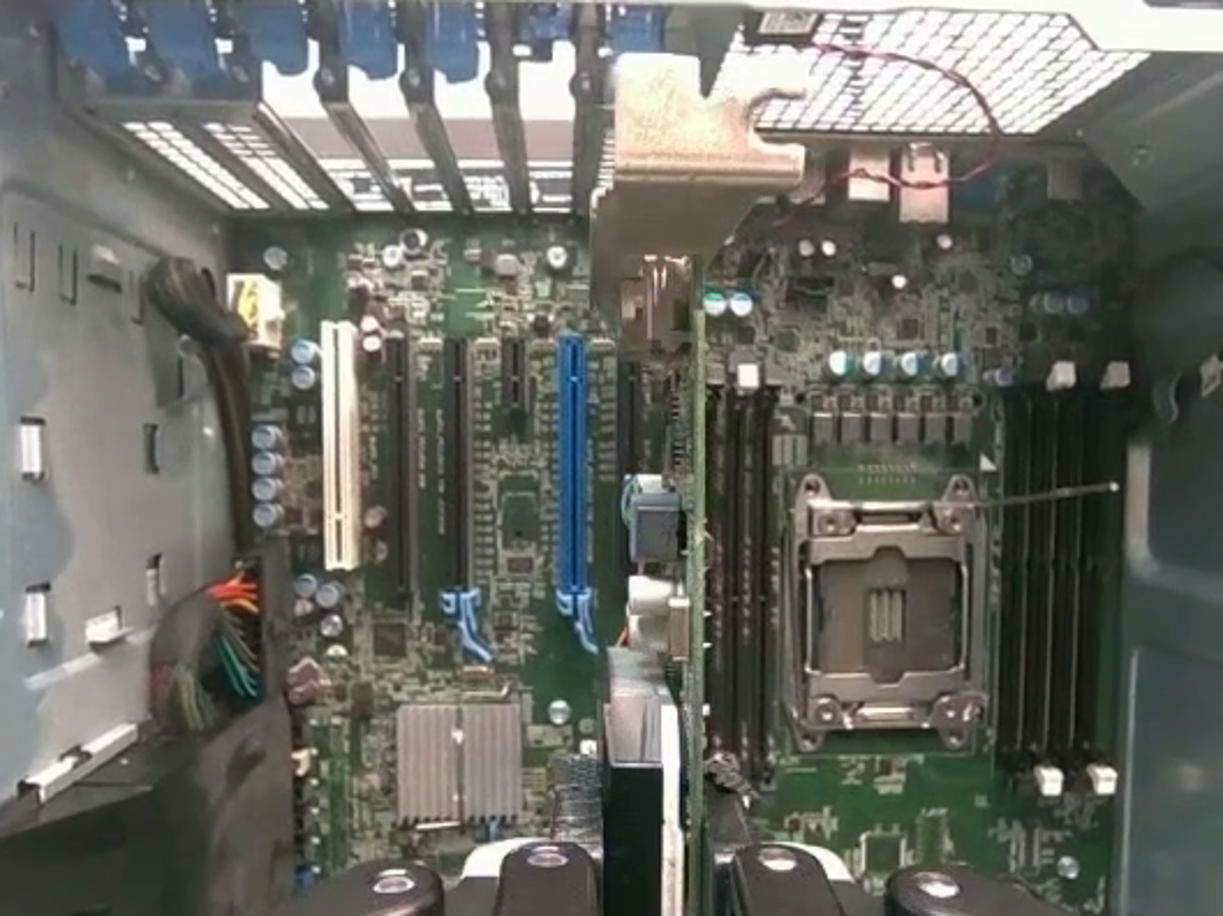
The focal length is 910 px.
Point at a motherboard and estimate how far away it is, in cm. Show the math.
Location: (886, 431)
Opposite edges: (287, 540), (1120, 540)
Apparent size = 1120 - 287 = 833 px
Actual size ≈ 30.8 cm
Distance from the camera = focal length * actual size / apparent size = 910 * 30.8 / 833 = 33.6 cm
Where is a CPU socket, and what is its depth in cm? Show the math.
Location: (879, 586)
Opposite edges: (886, 503), (886, 729)
Apparent size = 729 - 503 = 226 px
Actual size ≈ 8.4 cm
Distance from the camera = focal length * actual size / apparent size = 910 * 8.4 / 226 = 33.8 cm
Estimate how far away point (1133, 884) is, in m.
0.335
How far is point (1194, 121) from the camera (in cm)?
24.2
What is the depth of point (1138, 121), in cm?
25.9
